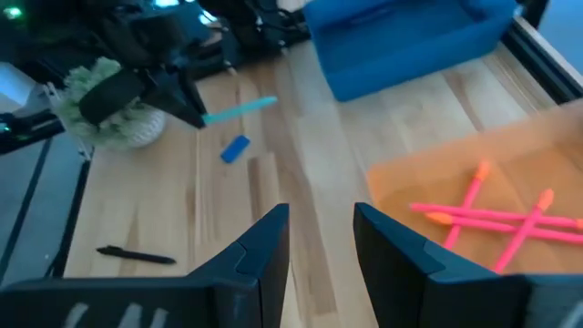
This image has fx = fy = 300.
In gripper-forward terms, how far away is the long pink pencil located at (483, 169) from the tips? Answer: 21.9 centimetres.
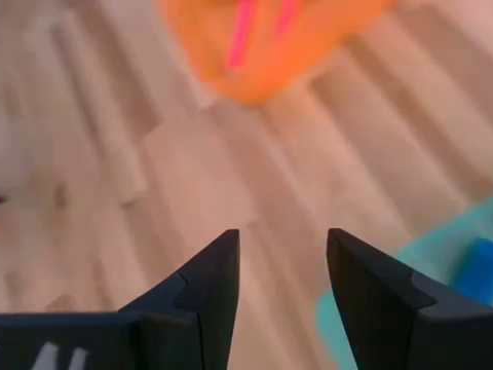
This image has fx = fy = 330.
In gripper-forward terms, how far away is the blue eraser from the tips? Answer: 8.6 centimetres.
